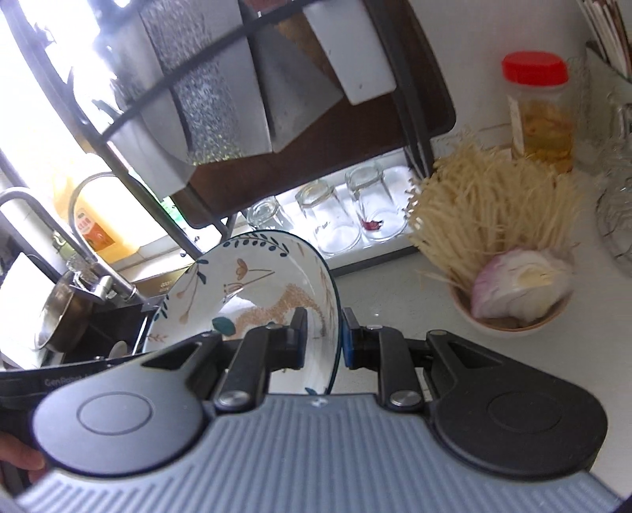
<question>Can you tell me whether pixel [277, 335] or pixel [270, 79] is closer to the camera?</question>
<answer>pixel [277, 335]</answer>
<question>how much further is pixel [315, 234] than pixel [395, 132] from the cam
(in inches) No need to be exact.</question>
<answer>4</answer>
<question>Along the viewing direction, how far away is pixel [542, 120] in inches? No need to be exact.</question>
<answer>10</answer>
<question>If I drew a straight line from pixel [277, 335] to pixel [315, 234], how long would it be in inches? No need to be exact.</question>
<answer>12</answer>
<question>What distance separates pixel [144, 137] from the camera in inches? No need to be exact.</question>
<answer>9</answer>
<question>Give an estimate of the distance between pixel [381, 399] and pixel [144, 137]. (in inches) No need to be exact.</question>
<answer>11</answer>
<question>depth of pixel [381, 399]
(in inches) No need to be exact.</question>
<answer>2</answer>
